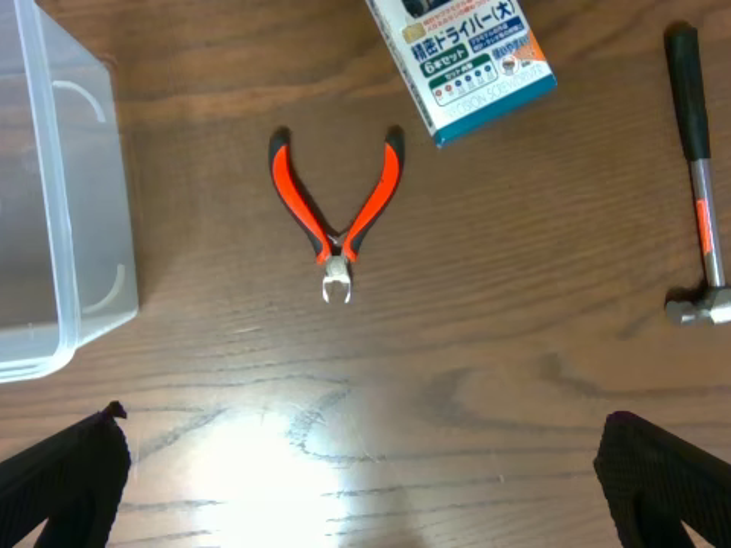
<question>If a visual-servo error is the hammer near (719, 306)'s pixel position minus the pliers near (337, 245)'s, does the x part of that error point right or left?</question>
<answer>Right</answer>
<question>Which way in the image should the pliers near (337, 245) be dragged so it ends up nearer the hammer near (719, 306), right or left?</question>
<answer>Right</answer>
